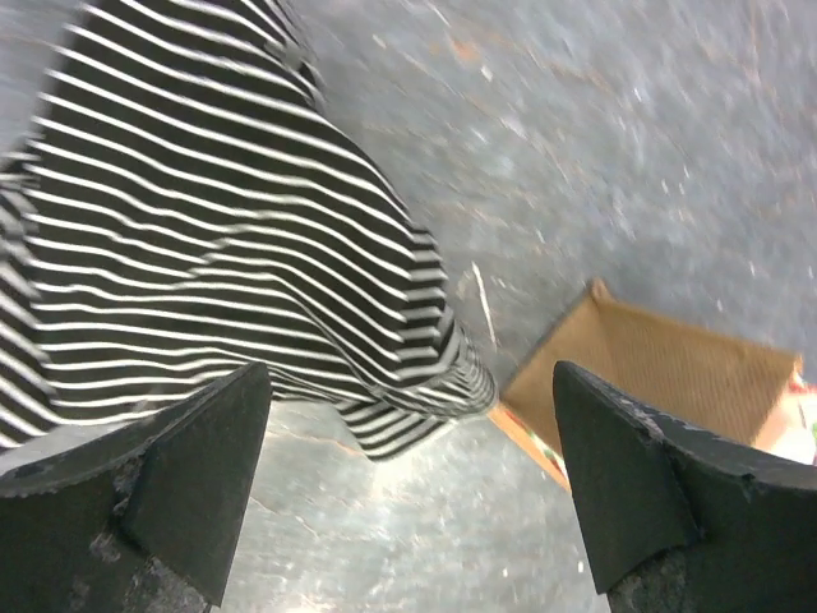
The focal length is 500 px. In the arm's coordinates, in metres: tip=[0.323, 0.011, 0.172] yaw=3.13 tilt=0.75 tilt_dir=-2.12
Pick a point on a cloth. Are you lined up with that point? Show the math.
Cloth: pixel (197, 229)
Going straight down, the gripper lands at: (299, 283)
Error right in the image ≈ -0.048 m
Error up in the image ≈ 0.031 m
Image right, in the arm's axes = (cos(yaw), sin(yaw)) = (cos(3.13), sin(3.13)) = (-1.000, 0.012)
Image up, in the arm's axes = (-sin(yaw), cos(yaw)) = (-0.012, -1.000)
Move = error right · image right + error up · image up = -0.048 · (-1.000, 0.012) + 0.031 · (-0.012, -1.000) = (0.048, -0.032) m
New position = tip + move = (0.323, 0.011) + (0.048, -0.032) = (0.371, -0.021) m
Distance to move = √(0.048² + (-0.032)²) = 0.058 m
Lined up (within 0.02 m)? 0.058 ≥ 0.02, so no
